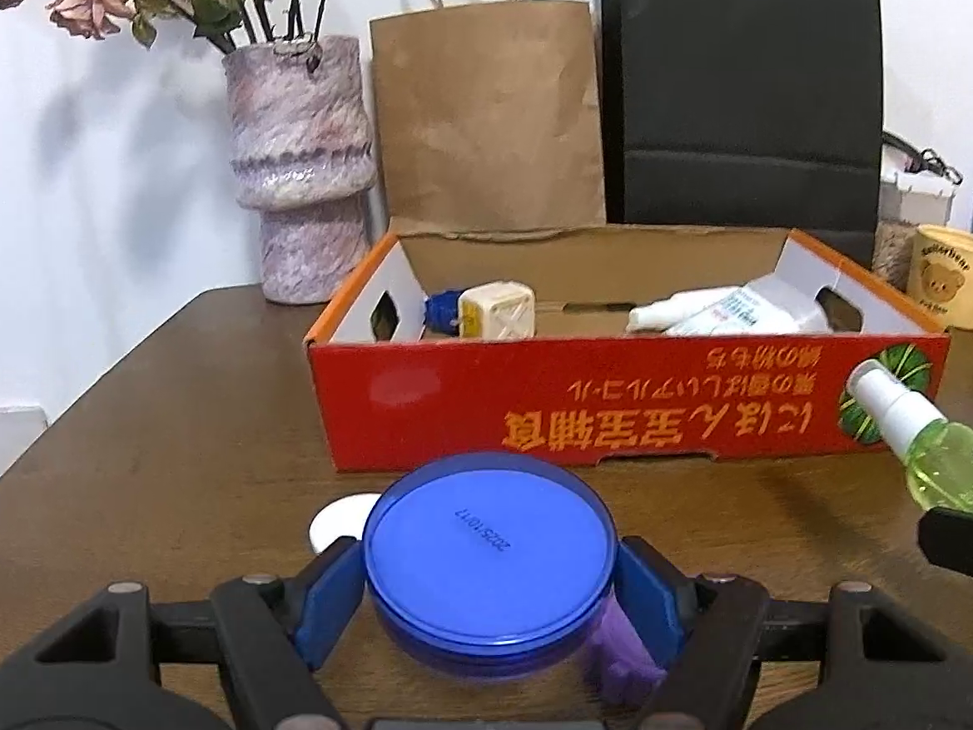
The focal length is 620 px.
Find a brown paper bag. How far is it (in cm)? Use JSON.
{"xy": [488, 116], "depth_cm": 51.6}
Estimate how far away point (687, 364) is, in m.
0.27
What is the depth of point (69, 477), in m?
0.31
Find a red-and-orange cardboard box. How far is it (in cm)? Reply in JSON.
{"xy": [589, 391], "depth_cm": 27.8}
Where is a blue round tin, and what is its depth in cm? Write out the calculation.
Pixel: (488, 553)
Endpoints: (365, 565), (613, 565)
Apparent span = 613 - 365 = 248 px
Physical span ≈ 5.9 cm
Distance = focal length × physical span / apparent span = 620 × 5.9 / 248 = 14.8 cm
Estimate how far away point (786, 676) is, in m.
0.18
